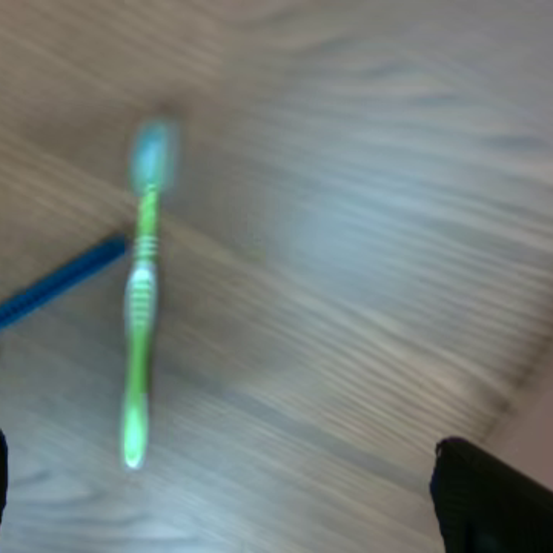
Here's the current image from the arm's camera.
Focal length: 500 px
Please say if the green toothbrush at 140,292 is on the left or right of the tool.
left

To grab the blue razor at 23,307, do I steer left or right?
left

How far ahead along the tool axis is the blue razor at 23,307 from the TCP? Round it.
about 6 in

For this image, determine the depth of the green toothbrush at 140,292. Round it.
about 11 in

